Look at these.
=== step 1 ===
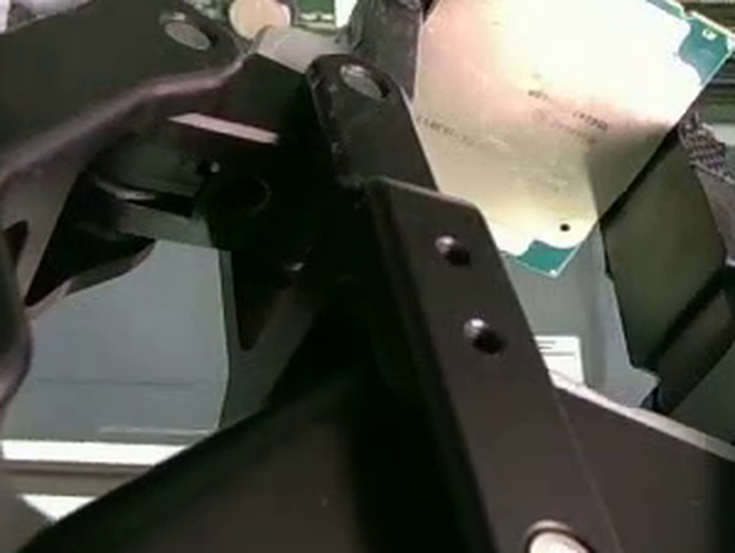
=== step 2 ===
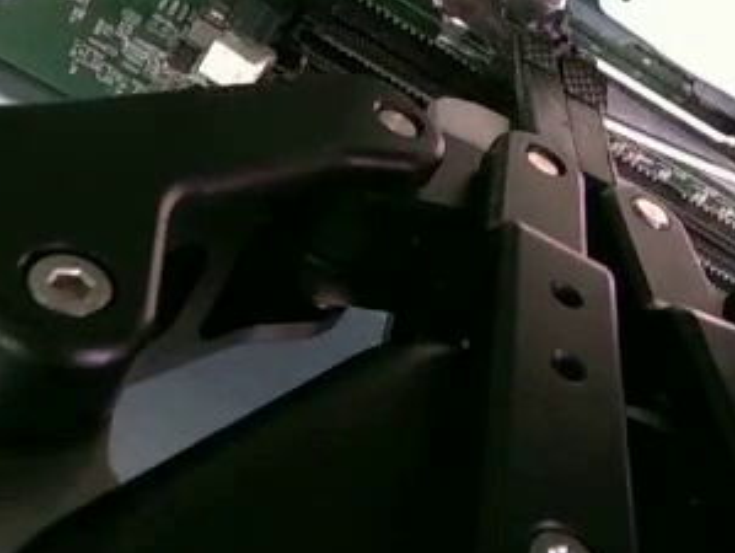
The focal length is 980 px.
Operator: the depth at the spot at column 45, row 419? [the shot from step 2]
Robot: 0.075 meters or so.
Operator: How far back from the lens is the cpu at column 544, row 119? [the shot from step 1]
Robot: It's 0.148 meters away.
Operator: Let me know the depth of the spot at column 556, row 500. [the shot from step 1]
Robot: About 0.070 meters from the camera.
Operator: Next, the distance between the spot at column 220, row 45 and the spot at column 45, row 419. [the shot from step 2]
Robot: Looks like 0.085 meters.
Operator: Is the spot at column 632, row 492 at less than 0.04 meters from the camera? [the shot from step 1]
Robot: nope
